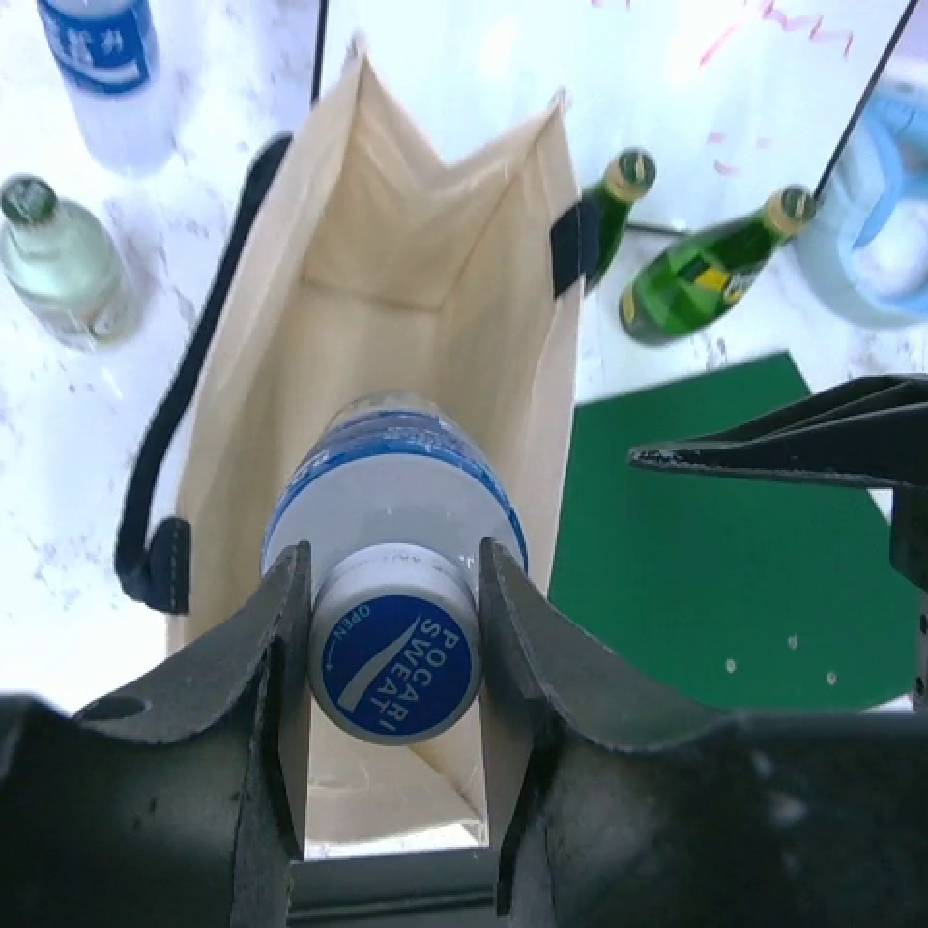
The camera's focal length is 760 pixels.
Looking at the Pocari Sweat bottle at [393, 497] and the dark strap handle at [153, 571], the camera sits closer to the Pocari Sweat bottle.
Looking through the camera, the Chang bottle at [702, 275] is about 0.528 m away.
A grasp on the Chang bottle at [702, 275] requires a jaw opening of about 0.056 m.
Judging by eye, the blue-capped bottle at [101, 39] is 0.436 m from the camera.
